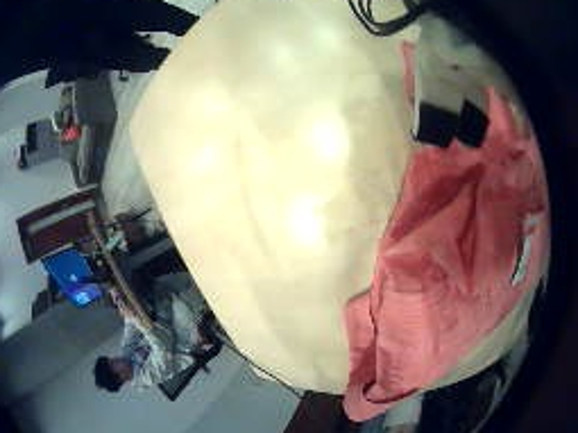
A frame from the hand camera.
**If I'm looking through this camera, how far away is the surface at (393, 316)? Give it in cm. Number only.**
11.1

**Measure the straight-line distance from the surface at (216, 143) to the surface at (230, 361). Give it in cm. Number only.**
235.6

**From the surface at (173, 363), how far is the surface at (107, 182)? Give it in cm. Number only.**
334.5

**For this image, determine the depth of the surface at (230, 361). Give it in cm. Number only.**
153.1

